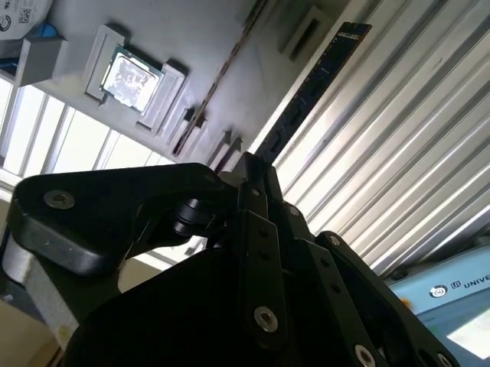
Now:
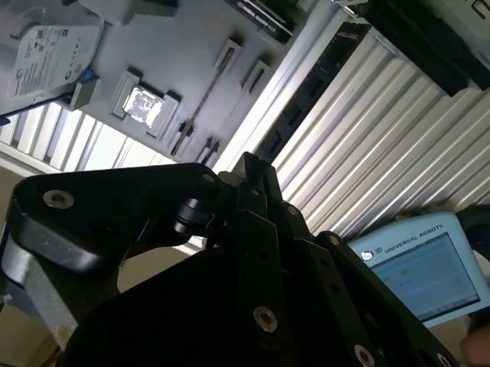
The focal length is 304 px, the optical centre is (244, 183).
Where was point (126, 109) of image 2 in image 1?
[106, 87]
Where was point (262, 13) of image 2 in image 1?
out of view
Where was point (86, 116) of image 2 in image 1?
[51, 99]
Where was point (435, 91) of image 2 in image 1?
out of view
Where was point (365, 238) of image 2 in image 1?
[437, 268]
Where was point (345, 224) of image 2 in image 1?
[406, 247]
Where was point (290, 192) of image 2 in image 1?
[336, 205]
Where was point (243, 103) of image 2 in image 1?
[279, 78]
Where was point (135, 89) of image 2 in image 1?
[119, 55]
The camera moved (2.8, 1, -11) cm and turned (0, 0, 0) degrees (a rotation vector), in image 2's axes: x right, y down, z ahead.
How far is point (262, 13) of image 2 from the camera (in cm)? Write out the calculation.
Same point in image 1: out of view, so can't triangulate
Estimated depth ≈ 23.5 cm
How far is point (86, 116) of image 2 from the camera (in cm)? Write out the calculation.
Same point in image 1: (51, 99)
Lens distortion: small
Without the rotation = (51, 99) rotated by (0, 0, 0) degrees = (51, 99)
Parallax in x = 51 - 86 = -35 px
Pixels from centre = 51 - 244 = -193 px
Depth = (focal length × move right - pixels from centre × move ahead) / parallax = (304 × 2.8 - (-193) × (-11)) / (-35) = (851.2 - 2123) / (-35) = -1271.8 / (-35) = 36.3 cm
